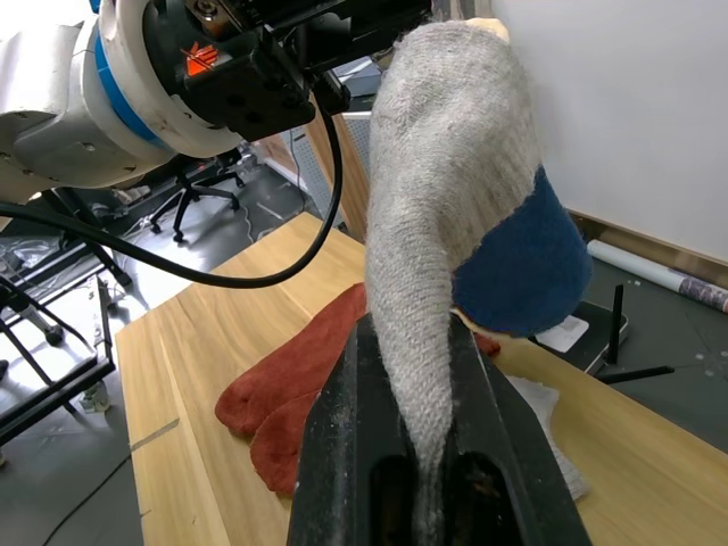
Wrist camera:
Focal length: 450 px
* **camera depth of the spot at pixel (x=203, y=278):** 20.0 centimeters
* **far object the spot at pixel (x=504, y=432) vs the spot at pixel (x=342, y=312):** the spot at pixel (x=342, y=312)
* **the spot at pixel (x=46, y=131) z distance from camera:** 17.1 centimeters
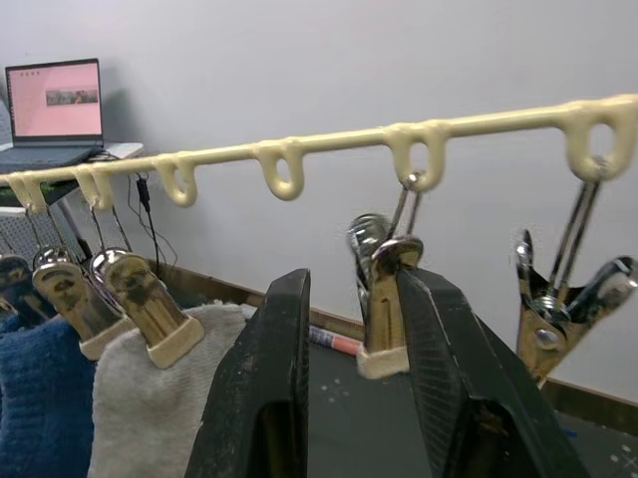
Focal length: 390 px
* **camera depth of the spot at pixel (x=293, y=146):** 11.2 centimeters
* **far object the spot at pixel (x=229, y=389) vs the spot at pixel (x=143, y=265):** the spot at pixel (x=143, y=265)
* **the spot at pixel (x=20, y=137) z distance from camera:** 103.3 centimeters
